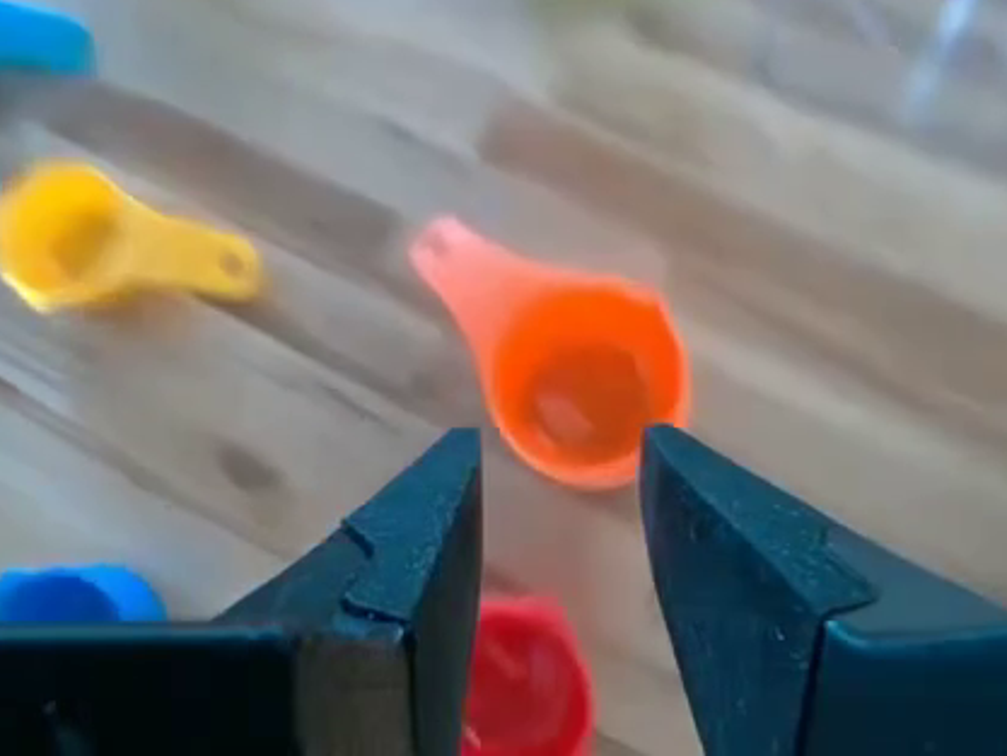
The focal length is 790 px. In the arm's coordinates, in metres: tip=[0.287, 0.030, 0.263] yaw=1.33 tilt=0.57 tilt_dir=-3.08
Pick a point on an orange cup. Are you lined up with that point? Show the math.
Orange cup: at (568, 332)
Going straight down, the gripper lands at: (625, 463)
Error right in the image ≈ -0.024 m
Error up in the image ≈ 0.060 m
Image right, in the arm's axes = (cos(yaw), sin(yaw)) = (cos(1.33), sin(1.33)) = (0.238, 0.971)
Image up, in the arm's axes = (-sin(yaw), cos(yaw)) = (-0.971, 0.238)
Move = error right · image right + error up · image up = -0.024 · (0.238, 0.971) + 0.060 · (-0.971, 0.238) = (-0.064, -0.009) m
Goal = tip + move = (0.287, 0.030) + (-0.064, -0.009) = (0.223, 0.021) m
Distance to move = √((-0.064)² + (-0.009)²) = 0.065 m
Lined up (within 0.02 m)? 0.065 ≥ 0.02, so no
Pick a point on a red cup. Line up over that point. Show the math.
Red cup: at (532, 684)
Going straight down, the gripper lands at: (625, 463)
Error right in the image ≈ -0.039 m
Error up in the image ≈ -0.093 m
Image right, in the arm's axes = (cos(yaw), sin(yaw)) = (cos(1.33), sin(1.33)) = (0.238, 0.971)
Image up, in the arm's axes = (-sin(yaw), cos(yaw)) = (-0.971, 0.238)
Move = error right · image right + error up · image up = -0.039 · (0.238, 0.971) + (-0.093) · (-0.971, 0.238) = (0.081, -0.060) m
Goal = tip + move = (0.287, 0.030) + (0.081, -0.060) = (0.368, -0.030) m
Distance to move = √(0.081² + (-0.060)²) = 0.101 m
Lined up to begin with (within 0.02 m)? 0.101 ≥ 0.02, so no
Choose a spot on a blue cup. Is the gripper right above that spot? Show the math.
Blue cup: at (71, 595)
Going straight down, the gripper lands at: (625, 463)
Error right in the image ≈ -0.253 m
Error up in the image ≈ -0.062 m
Image right, in the arm's axes = (cos(yaw), sin(yaw)) = (cos(1.33), sin(1.33)) = (0.238, 0.971)
Image up, in the arm's axes = (-sin(yaw), cos(yaw)) = (-0.971, 0.238)
Move = error right · image right + error up · image up = -0.253 · (0.238, 0.971) + (-0.062) · (-0.971, 0.238) = (0.000, -0.260) m
Goal = tip + move = (0.287, 0.030) + (0.000, -0.260) = (0.287, -0.230) m
Distance to move = √(0.000² + (-0.260)²) = 0.260 m
Lined up (within 0.02 m)? 0.260 ≥ 0.02, so no
